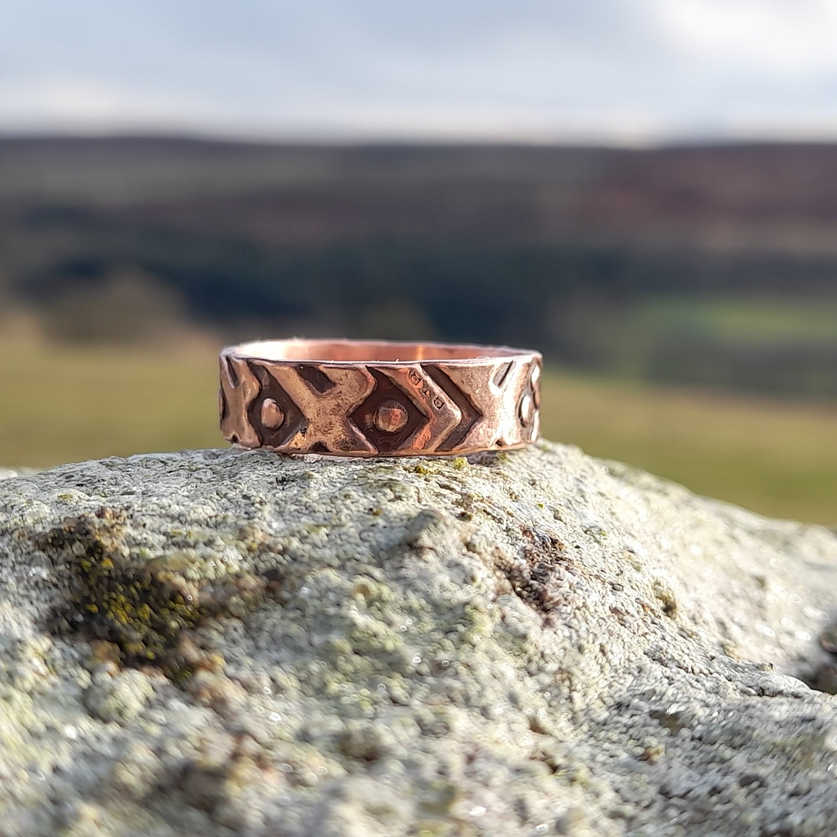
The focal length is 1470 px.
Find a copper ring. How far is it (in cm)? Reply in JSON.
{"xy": [378, 398], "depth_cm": 9.5}
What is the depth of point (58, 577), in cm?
8.1
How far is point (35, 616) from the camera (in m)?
0.079
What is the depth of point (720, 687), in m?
0.081
